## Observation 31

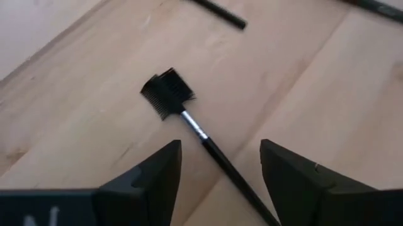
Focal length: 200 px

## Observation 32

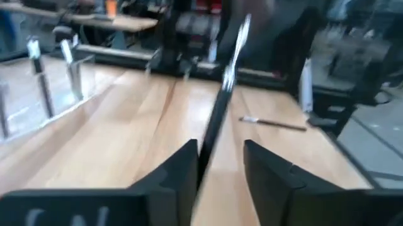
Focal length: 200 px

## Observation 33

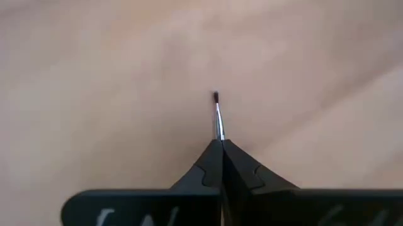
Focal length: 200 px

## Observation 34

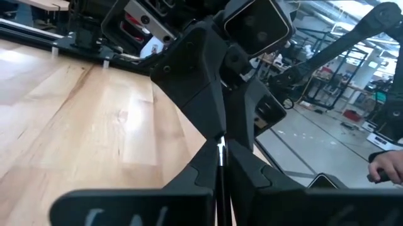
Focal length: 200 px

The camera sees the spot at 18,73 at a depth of 33.0 cm.
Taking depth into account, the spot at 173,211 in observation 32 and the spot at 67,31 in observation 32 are 44.5 cm apart.
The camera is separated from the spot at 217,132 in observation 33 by 11.2 cm.
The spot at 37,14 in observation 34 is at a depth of 155.6 cm.
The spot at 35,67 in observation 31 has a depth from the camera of 12.8 cm.
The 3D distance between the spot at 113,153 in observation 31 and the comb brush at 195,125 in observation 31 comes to 5.1 cm.
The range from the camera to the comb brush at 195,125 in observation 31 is 12.4 cm.
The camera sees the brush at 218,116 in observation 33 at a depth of 11.3 cm.
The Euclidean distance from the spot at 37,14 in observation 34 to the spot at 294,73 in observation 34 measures 191.7 cm.
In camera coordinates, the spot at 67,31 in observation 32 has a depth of 37.8 cm.
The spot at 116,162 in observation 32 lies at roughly 26.8 cm from the camera.
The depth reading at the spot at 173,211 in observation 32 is 5.6 cm.
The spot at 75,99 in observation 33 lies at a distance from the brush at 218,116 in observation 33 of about 7.5 cm.
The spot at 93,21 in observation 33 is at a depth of 10.9 cm.
